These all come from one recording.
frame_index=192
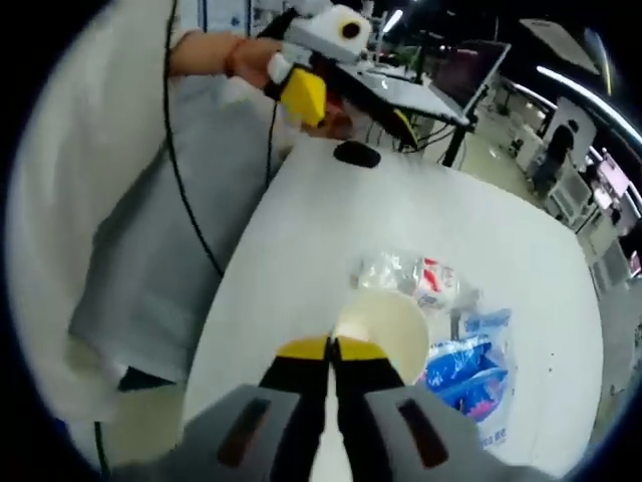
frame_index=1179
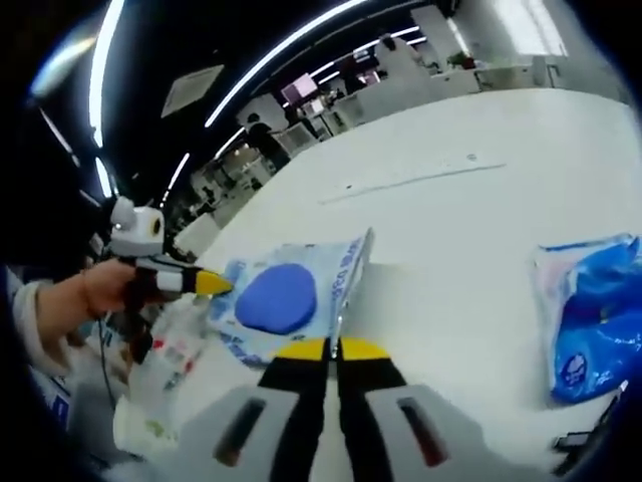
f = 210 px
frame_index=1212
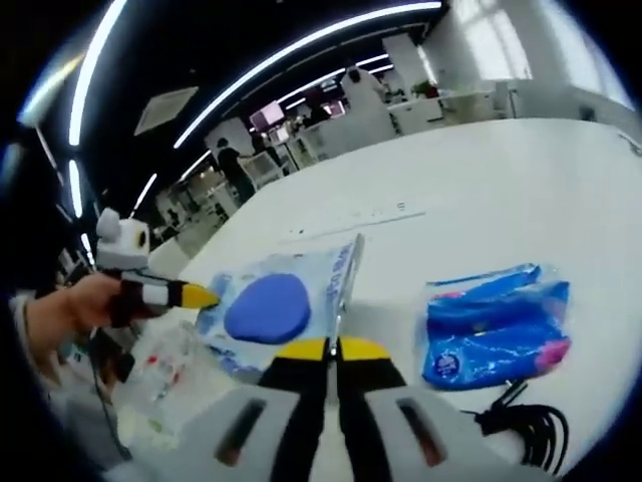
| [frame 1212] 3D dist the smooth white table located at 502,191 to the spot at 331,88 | 3.115 m. |
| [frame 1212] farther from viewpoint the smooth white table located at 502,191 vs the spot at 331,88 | The spot at 331,88. |
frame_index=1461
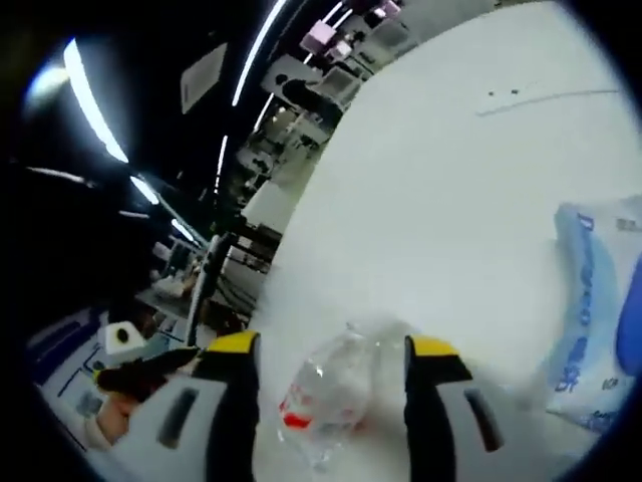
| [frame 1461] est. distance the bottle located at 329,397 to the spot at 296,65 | 6.298 m. |
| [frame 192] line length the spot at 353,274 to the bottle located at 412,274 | 0.080 m. |
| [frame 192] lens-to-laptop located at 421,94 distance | 0.434 m. |
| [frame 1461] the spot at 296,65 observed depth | 4.021 m. |
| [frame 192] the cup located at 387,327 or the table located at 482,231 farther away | The table. |
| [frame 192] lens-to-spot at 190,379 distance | 0.171 m. |
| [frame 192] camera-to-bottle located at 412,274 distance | 0.226 m. |
